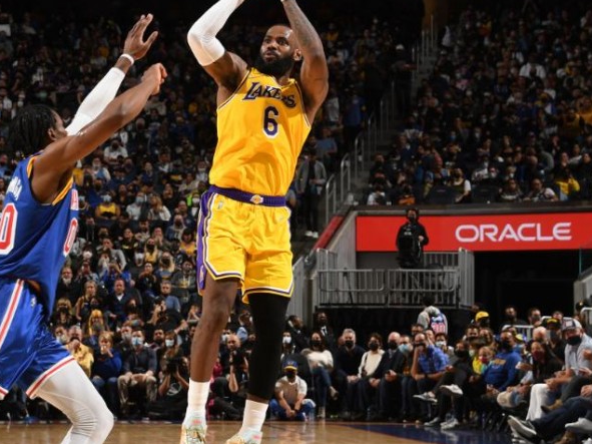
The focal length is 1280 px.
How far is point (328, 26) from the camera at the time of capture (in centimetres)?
3037

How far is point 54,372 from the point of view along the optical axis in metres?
5.87

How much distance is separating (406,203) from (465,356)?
6.29 metres

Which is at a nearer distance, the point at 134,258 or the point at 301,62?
the point at 301,62

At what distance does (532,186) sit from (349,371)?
230 inches

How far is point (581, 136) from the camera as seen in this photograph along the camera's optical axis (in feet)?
79.2

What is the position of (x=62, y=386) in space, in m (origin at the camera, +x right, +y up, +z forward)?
(-1.08, -0.76, 5.88)

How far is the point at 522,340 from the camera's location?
1743cm

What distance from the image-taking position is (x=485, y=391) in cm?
1699

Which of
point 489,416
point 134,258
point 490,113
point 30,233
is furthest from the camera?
point 490,113

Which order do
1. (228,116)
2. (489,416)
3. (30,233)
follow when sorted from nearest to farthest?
(30,233) → (228,116) → (489,416)

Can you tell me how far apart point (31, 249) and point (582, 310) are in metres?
12.6

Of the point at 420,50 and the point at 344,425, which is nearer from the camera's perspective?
the point at 344,425

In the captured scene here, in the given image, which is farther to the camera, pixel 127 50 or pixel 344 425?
pixel 344 425

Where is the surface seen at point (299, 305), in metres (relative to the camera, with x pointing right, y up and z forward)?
(0.05, -1.42, 21.84)

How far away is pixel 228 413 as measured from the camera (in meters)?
17.9

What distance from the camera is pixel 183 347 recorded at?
18.1 metres

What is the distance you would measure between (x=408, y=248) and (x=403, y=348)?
3.13 meters

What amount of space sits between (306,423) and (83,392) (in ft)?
38.6

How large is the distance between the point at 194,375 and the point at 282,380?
36.1ft

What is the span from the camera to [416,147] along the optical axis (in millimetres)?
25177

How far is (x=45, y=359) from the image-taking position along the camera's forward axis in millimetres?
5870

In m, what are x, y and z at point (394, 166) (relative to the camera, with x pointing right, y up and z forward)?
(1.88, 1.06, 24.69)
